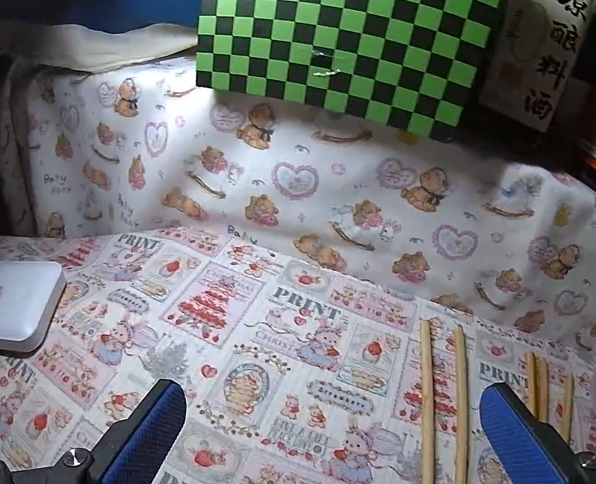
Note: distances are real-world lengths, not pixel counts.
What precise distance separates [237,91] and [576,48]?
0.796ft

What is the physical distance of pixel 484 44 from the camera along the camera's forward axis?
5.91 inches

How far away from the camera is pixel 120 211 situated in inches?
13.12

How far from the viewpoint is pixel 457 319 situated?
278 mm

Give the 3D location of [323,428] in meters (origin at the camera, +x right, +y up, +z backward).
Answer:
(0.014, -0.112, -0.189)

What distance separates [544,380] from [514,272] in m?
0.099

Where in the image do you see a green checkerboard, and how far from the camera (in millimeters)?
(344, 17), 168 millimeters

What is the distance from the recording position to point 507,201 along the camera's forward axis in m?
0.221

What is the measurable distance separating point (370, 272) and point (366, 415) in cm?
13.1

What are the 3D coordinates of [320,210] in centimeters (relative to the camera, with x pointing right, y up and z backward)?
(1.7, 2.5, -27.5)

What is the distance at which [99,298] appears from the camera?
25.0 cm

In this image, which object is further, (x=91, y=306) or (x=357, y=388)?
(x=91, y=306)

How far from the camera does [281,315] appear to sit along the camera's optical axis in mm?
258

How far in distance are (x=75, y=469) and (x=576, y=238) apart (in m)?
0.320

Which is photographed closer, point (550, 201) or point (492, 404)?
point (492, 404)

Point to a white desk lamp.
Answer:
(0, 307)

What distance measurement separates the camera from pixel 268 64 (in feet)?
0.654

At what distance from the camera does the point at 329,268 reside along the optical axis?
0.308 m

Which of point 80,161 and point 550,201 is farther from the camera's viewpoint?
point 80,161
